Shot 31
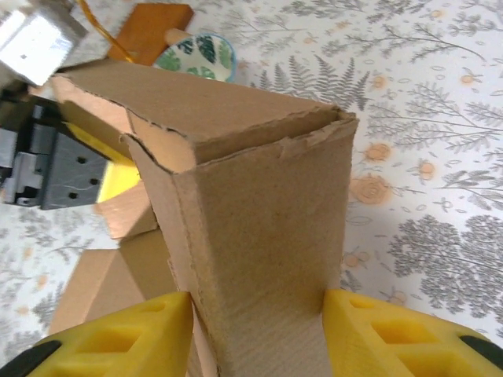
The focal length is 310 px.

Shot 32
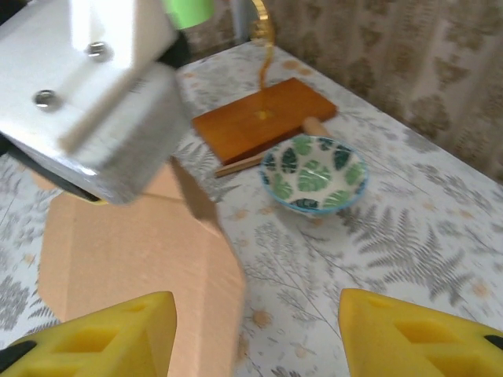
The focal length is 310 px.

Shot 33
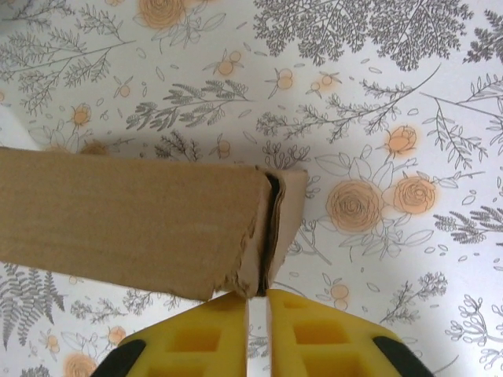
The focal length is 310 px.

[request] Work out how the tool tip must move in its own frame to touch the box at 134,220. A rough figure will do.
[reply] Left 39 millimeters, up 21 millimeters, forward 15 millimeters.
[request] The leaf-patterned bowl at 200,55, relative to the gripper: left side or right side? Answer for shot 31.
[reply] Left.
